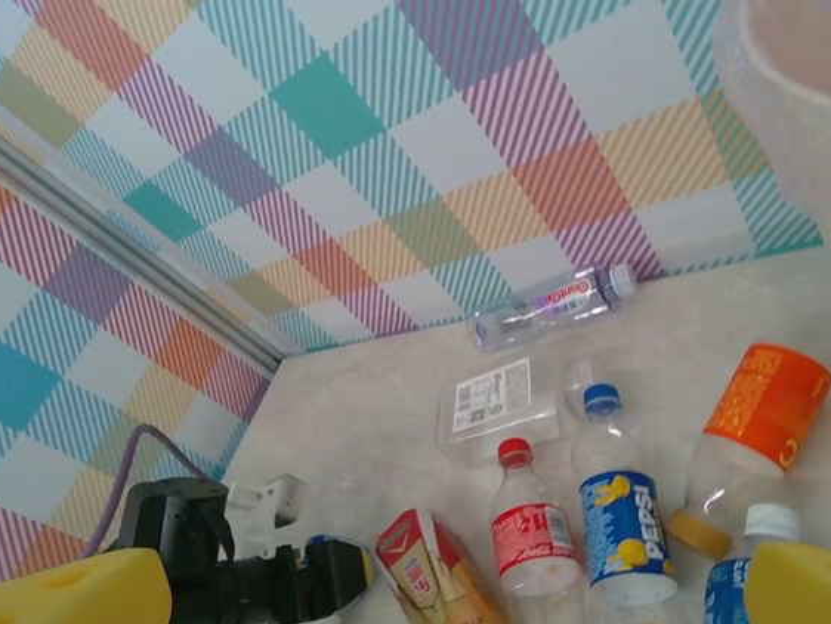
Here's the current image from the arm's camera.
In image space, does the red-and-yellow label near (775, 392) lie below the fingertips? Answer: No.
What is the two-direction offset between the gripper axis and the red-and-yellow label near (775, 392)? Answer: To line the gripper up with the red-and-yellow label near (775, 392) in its own frame, it should move 8.5 inches to the right and 4.7 inches down.
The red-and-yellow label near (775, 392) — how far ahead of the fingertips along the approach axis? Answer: 10.5 inches in the pointing direction.
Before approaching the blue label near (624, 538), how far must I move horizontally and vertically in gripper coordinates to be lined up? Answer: To center the blue label near (624, 538) on the tool axis, the gripper moves 4.6 inches to the right and 8.2 inches down.
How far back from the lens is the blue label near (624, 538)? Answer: The camera is 15.3 inches from the blue label near (624, 538).
